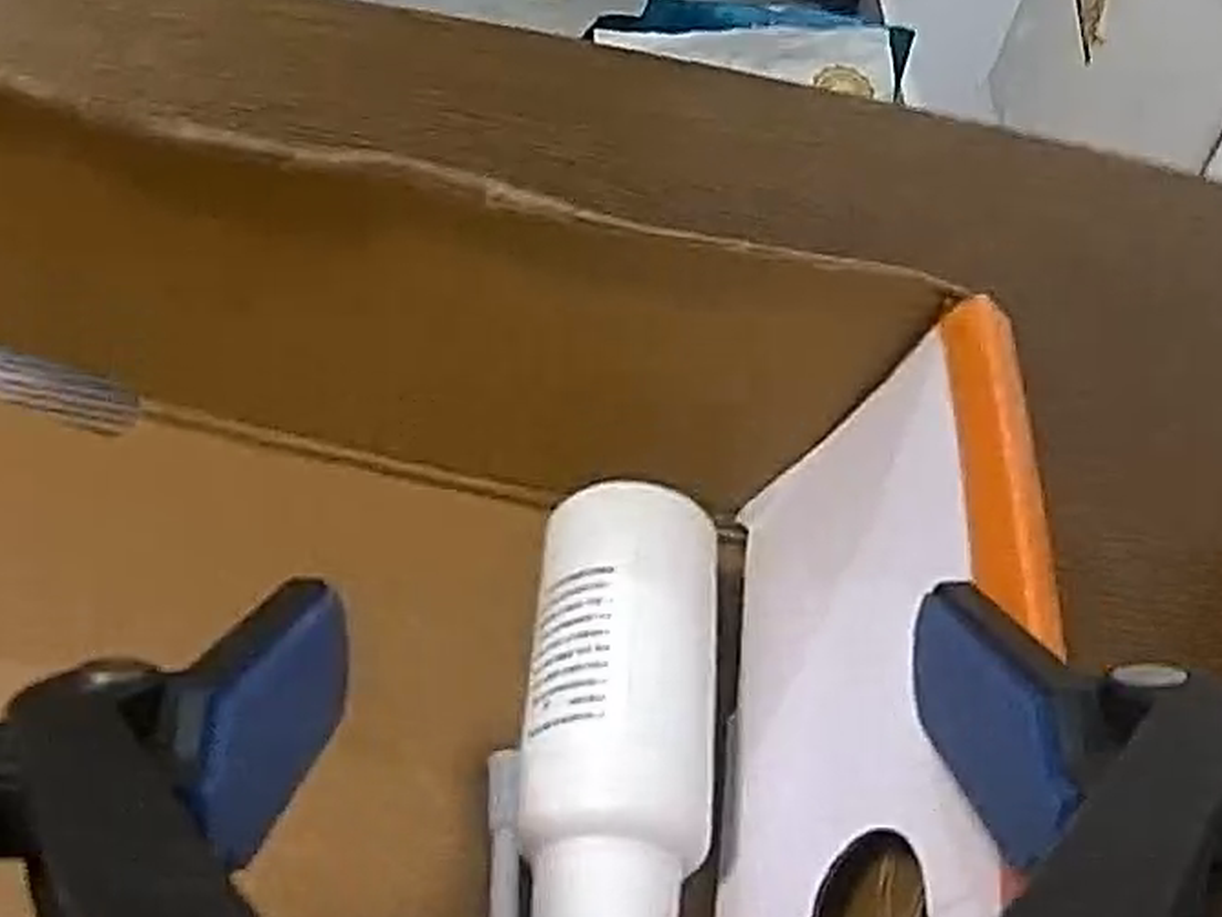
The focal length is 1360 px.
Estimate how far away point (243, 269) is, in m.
0.210
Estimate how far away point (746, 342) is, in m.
0.211
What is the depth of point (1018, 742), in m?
0.115
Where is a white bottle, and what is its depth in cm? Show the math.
Position in the image: (612, 726)
Opposite edges: (520, 728), (717, 734)
Apparent span = √((717 − 520)² + (734 − 728)²) = 197 px
True span ≈ 2.8 cm
Depth = focal length × true span ÷ apparent span = 1360 × 2.8 ÷ 197 = 19.3 cm
